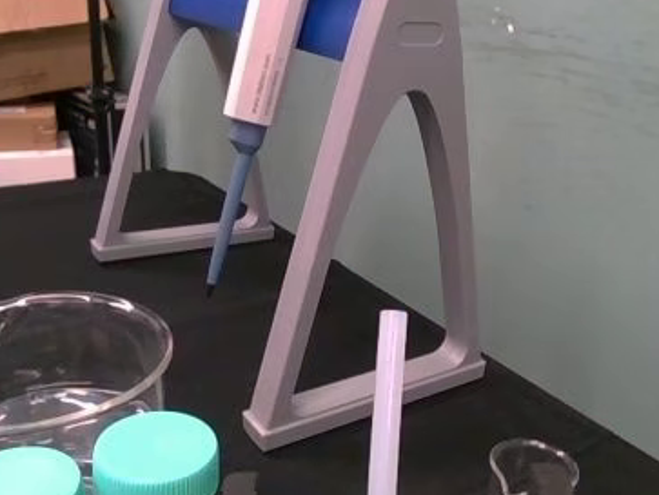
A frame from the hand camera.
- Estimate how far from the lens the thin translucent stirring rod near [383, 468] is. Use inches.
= 6.6
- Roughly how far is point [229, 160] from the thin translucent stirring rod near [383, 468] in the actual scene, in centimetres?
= 134.9
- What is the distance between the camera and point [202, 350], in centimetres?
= 48.9
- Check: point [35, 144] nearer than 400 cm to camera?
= Yes.
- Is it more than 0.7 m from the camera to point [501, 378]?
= No.
